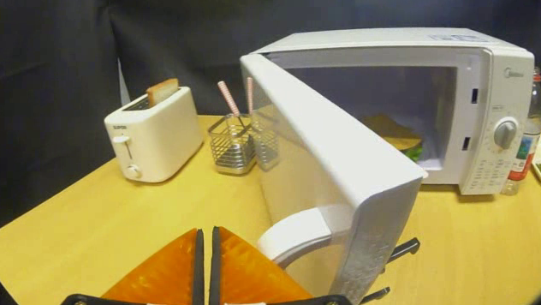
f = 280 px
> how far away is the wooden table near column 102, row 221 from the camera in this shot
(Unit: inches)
Its depth is about 16.2 in.
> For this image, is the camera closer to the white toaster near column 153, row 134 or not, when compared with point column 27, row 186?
yes
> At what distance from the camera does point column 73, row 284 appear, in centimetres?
Around 27.8 cm.
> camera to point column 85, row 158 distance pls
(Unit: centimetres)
Depth: 81.2 cm.
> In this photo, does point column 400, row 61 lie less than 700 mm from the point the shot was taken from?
yes
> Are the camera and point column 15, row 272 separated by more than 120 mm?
yes
